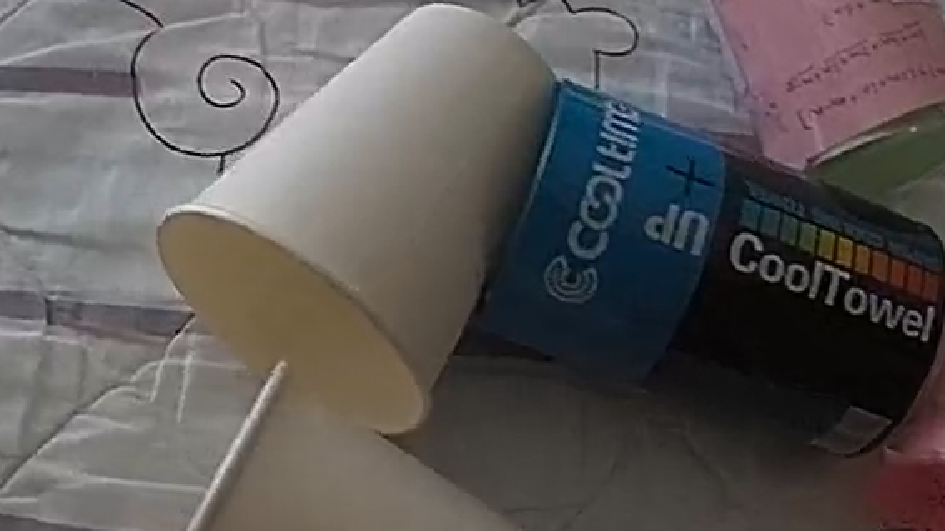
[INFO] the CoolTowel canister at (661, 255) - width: 5.3 centimeters
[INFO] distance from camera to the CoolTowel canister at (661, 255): 21.8 centimeters
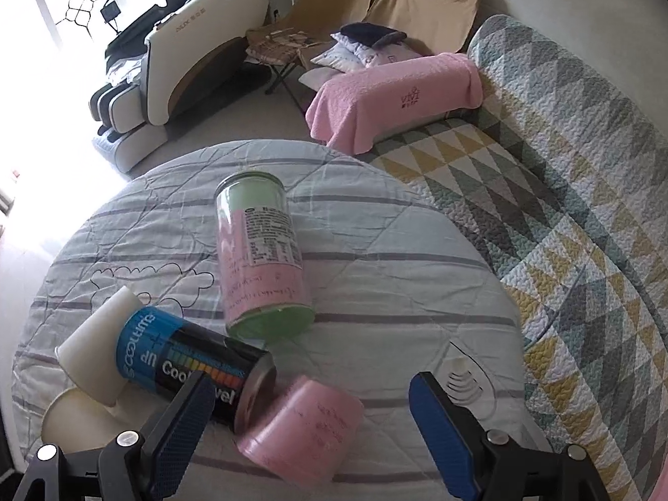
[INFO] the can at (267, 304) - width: 6.1 centimeters
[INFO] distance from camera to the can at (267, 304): 19.7 centimeters
